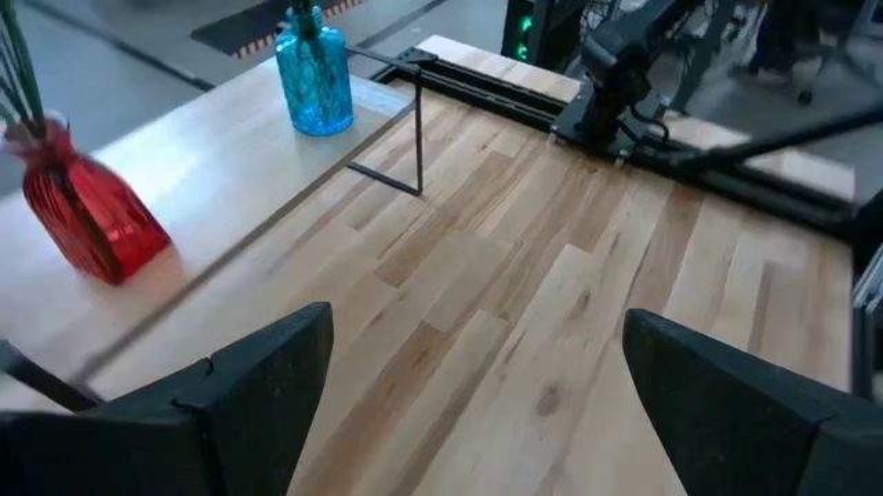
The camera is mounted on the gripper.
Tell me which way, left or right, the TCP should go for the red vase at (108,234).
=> left
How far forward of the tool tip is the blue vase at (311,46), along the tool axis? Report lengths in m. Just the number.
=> 0.33
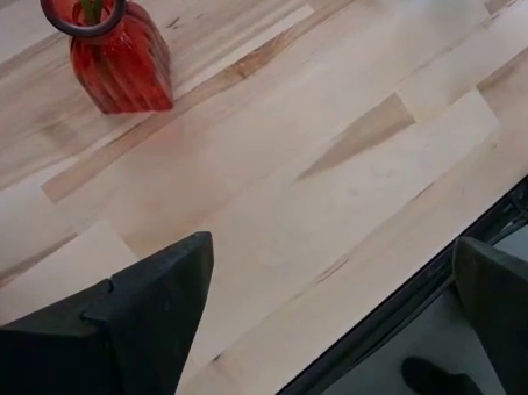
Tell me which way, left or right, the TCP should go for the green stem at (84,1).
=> left
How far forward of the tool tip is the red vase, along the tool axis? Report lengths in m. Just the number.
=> 0.13
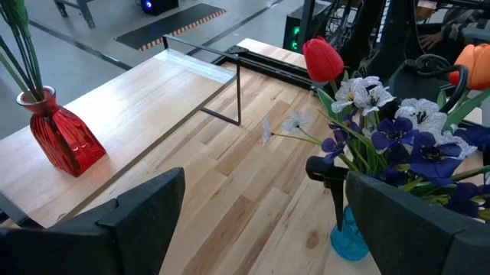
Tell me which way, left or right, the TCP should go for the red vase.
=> left
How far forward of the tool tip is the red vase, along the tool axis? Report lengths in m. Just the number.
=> 0.19
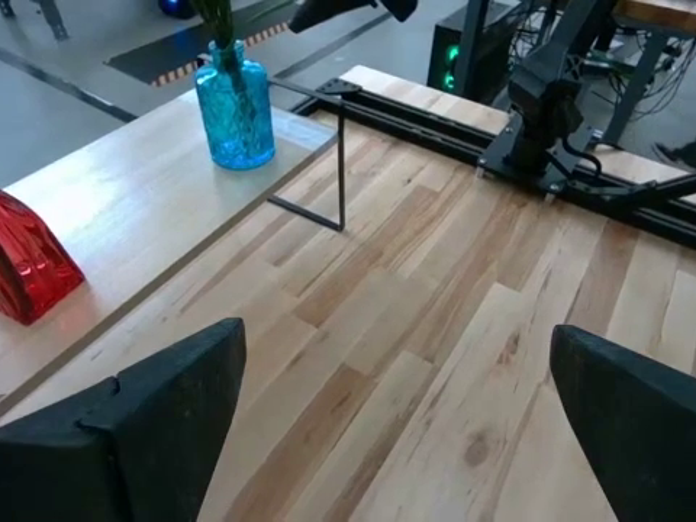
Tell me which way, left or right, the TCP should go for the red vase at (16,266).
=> left
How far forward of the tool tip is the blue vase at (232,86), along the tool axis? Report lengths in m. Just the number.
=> 0.34
